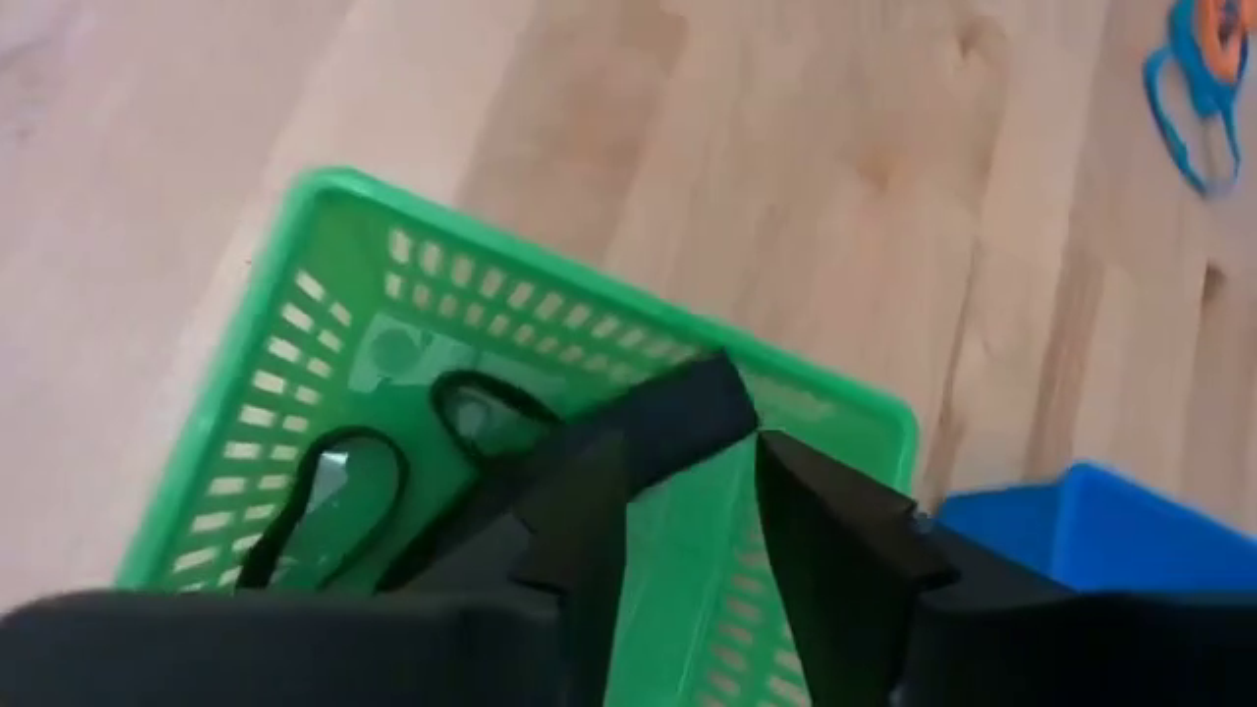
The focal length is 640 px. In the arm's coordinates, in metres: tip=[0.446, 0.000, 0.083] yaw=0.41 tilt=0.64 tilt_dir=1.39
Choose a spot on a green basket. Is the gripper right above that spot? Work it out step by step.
Green basket: at (399, 293)
Spot straight below the gripper: (561, 470)
Offset right in the image ≈ -0.047 m
Offset up in the image ≈ 0.044 m
Image right, in the arm's axes = (cos(yaw), sin(yaw)) = (cos(0.41), sin(0.41)) = (0.917, 0.399)
Image up, in the arm's axes = (-sin(yaw), cos(yaw)) = (-0.399, 0.917)
Move = offset right · image right + offset up · image up = -0.047 · (0.917, 0.399) + 0.044 · (-0.399, 0.917) = (-0.061, 0.022) m
Target = tip + move = (0.446, 0.000) + (-0.061, 0.022) = (0.385, 0.022) m
Distance to move = √((-0.061)² + 0.022²) = 0.065 m
Lined up (within 0.02 m)? 0.065 ≥ 0.02, so no
